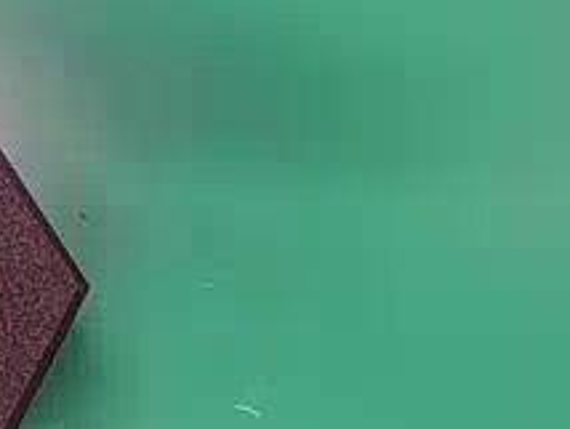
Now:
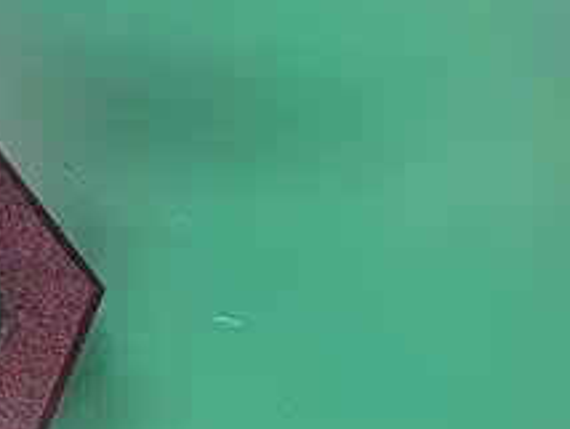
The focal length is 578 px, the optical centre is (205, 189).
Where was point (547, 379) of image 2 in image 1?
out of view
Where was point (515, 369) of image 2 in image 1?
out of view
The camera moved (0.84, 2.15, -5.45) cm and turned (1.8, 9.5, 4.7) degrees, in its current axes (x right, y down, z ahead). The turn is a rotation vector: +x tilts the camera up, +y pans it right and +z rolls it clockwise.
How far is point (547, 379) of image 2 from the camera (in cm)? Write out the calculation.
In image 1: out of view, so can't triangulate
Depth ~ 26.8 cm
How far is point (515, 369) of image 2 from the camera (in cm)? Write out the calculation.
In image 1: out of view, so can't triangulate
Depth ~ 26.3 cm
